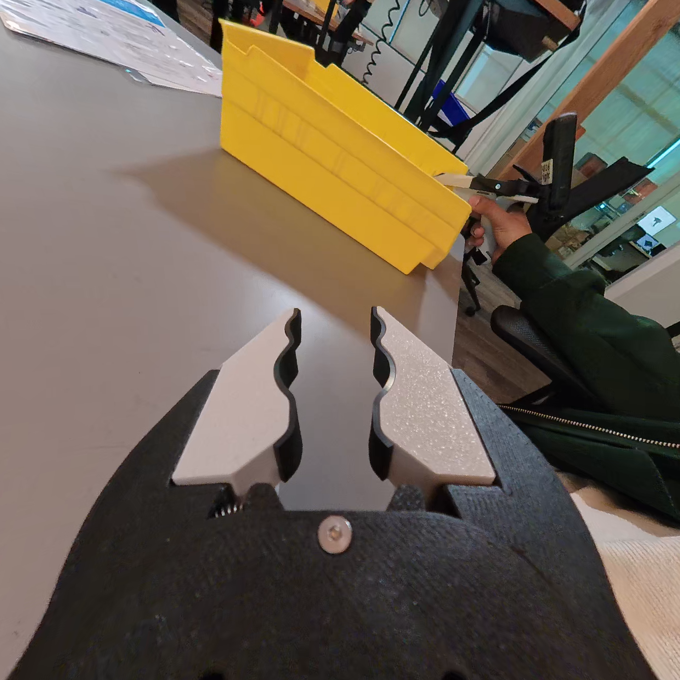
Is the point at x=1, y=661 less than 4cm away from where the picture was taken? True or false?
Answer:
False.
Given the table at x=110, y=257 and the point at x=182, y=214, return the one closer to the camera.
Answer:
The table at x=110, y=257.
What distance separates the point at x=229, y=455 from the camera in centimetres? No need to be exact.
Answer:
About 7cm.
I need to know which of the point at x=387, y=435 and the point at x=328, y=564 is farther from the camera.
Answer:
The point at x=387, y=435.
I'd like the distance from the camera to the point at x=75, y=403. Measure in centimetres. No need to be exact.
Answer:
About 13cm.
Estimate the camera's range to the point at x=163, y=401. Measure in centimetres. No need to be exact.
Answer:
About 15cm.
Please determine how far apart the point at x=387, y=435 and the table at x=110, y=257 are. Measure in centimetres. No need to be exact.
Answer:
About 21cm.
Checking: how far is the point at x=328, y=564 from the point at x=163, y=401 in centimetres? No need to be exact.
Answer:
About 14cm.
